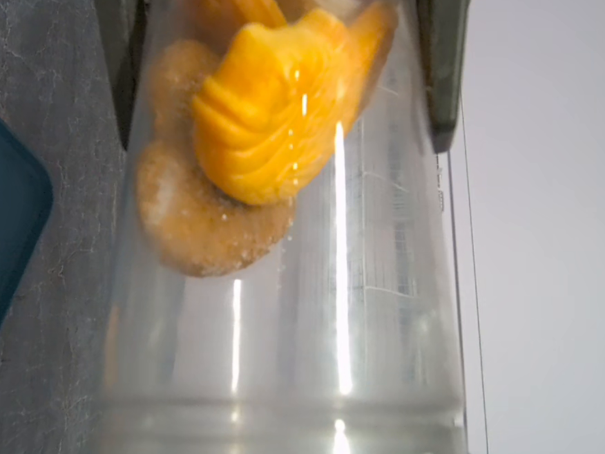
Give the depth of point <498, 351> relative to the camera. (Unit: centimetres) 59.3 cm
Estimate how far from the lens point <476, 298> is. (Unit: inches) 24.2 in
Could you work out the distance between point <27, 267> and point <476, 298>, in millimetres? 521 mm
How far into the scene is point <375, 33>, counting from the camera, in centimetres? 8.5 cm
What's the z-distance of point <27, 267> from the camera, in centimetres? 42.4 cm
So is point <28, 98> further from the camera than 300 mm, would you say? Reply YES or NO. YES
